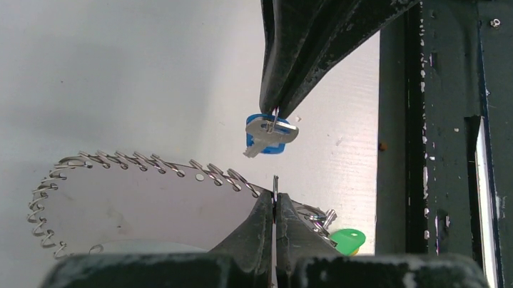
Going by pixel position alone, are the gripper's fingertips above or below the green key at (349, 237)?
above

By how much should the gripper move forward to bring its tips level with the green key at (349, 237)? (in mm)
21 millimeters

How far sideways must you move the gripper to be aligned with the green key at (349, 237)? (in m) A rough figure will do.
0.05 meters right

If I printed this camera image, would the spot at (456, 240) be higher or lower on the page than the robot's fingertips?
lower

